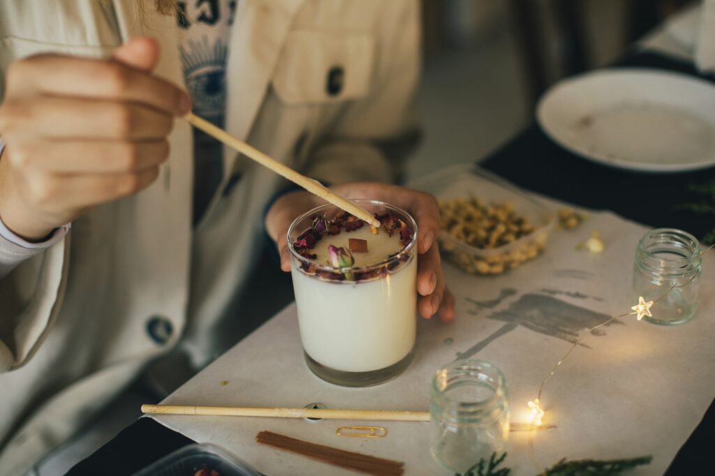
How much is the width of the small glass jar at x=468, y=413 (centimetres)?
4.4 centimetres
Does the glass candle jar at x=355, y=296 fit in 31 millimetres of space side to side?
No
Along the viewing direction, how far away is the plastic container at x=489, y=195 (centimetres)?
78.2 centimetres
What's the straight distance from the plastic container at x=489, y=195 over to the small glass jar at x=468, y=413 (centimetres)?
29.0 centimetres
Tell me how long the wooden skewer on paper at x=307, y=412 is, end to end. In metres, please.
0.245 metres
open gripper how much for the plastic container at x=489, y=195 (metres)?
0.101 metres
